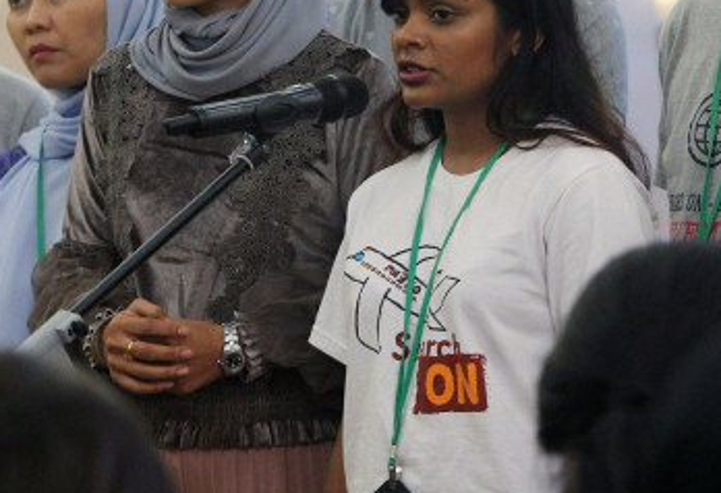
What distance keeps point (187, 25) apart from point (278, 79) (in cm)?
20

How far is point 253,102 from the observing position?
5477 millimetres

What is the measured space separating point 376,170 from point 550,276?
2.79ft

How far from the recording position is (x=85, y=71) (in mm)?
7403

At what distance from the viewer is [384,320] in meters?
5.47

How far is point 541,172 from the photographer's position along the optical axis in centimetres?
544

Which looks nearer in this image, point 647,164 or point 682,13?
point 647,164

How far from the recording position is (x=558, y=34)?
577 cm

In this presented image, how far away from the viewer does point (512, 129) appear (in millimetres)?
5633

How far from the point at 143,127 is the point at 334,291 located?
604mm

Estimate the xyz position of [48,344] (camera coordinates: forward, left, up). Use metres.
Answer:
(5.27, 0.40, -0.13)

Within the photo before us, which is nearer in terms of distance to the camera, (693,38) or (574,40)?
(574,40)

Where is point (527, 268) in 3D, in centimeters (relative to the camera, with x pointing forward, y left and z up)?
(532, -22, -3)

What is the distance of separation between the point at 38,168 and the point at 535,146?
175 centimetres

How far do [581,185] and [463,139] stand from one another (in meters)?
0.42

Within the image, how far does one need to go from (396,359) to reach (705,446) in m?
3.09

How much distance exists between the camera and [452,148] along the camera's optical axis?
18.8ft

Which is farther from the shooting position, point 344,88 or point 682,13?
point 682,13

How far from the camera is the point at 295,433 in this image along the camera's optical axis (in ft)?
19.7

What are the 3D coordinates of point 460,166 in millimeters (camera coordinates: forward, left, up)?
(5677, -141, 112)

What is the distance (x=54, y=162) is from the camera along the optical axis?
7100 mm
